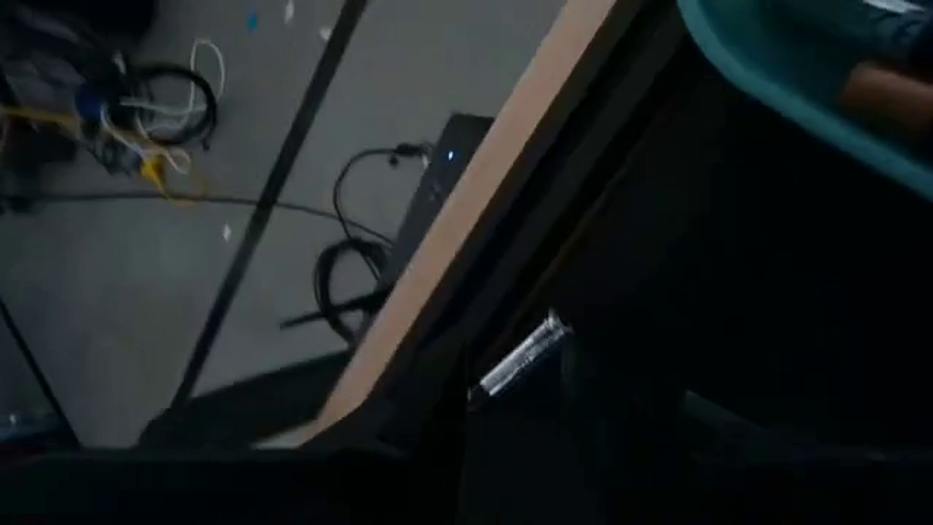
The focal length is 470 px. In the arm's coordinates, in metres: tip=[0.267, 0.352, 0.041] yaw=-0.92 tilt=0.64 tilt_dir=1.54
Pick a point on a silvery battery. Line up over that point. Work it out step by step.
Silvery battery: at (521, 358)
Where the gripper would land: (555, 337)
Gap right in the image ≈ -0.011 m
Gap up in the image ≈ -0.007 m
Image right, in the arm's axes = (cos(yaw), sin(yaw)) = (cos(-0.92), sin(-0.92)) = (0.606, -0.796)
Image up, in the arm's axes = (-sin(yaw), cos(yaw)) = (0.796, 0.606)
Move = gap right · image right + gap up · image up = -0.011 · (0.606, -0.796) + (-0.007) · (0.796, 0.606) = (-0.012, 0.005) m
Goal = tip + move = (0.267, 0.352) + (-0.012, 0.005) = (0.255, 0.357) m
Distance to move = √((-0.012)² + 0.005²) = 0.013 m
Lined up before moving (within 0.02 m)? 0.013 < 0.02, so yes
